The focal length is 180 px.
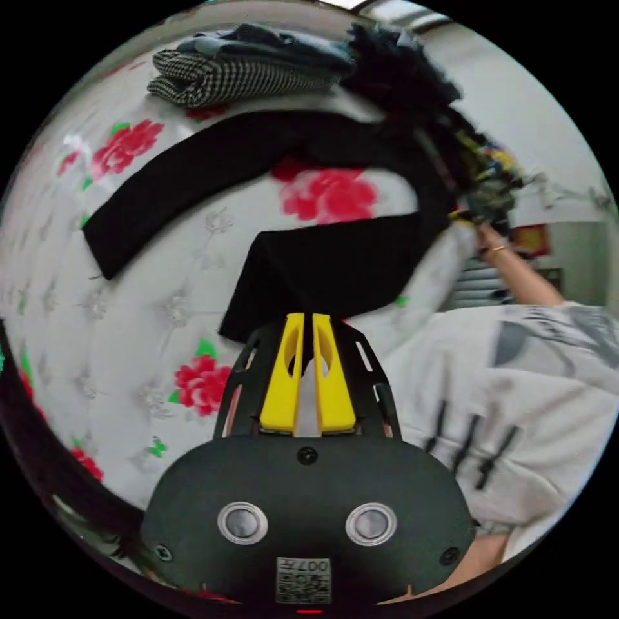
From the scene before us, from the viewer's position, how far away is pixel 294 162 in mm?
229

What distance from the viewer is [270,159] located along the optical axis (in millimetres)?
210

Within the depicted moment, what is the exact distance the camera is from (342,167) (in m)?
0.260

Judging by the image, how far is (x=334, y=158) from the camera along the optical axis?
250 millimetres

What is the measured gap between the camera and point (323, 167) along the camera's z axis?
0.251m

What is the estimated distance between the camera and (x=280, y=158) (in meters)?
0.221
